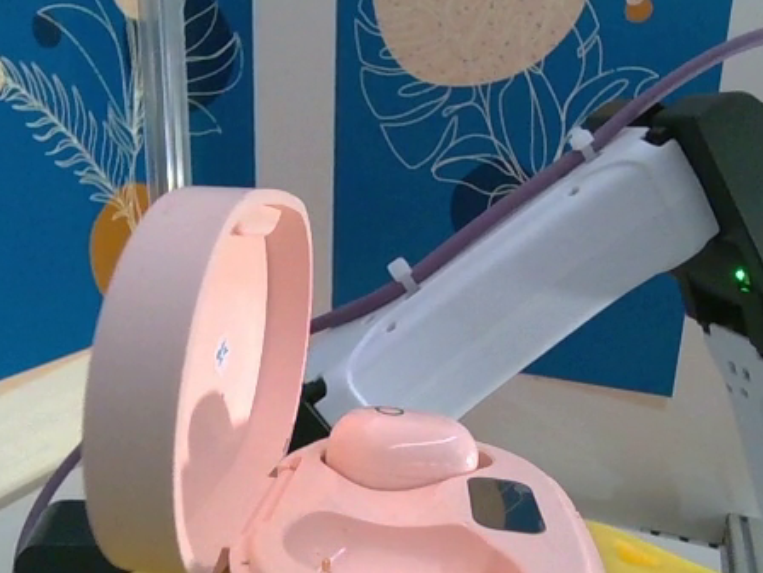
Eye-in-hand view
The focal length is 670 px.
1. The tiny pink plastic earbud, length end to end?
0.022 metres
2. How far away from the viewer does the tiny pink plastic earbud sit?
0.093 metres
